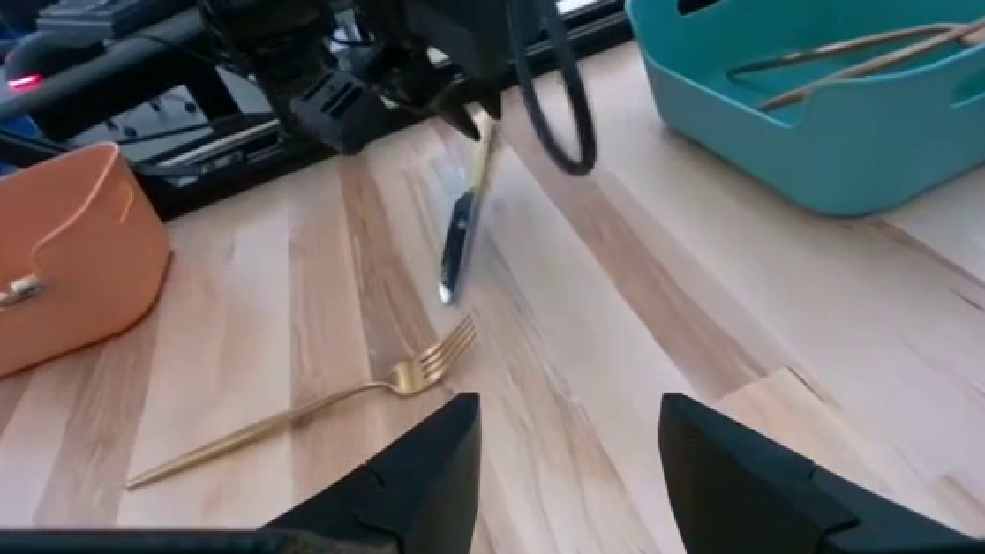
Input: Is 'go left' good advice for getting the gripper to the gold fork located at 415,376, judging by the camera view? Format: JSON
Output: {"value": "yes"}
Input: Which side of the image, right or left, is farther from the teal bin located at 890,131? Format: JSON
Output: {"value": "left"}
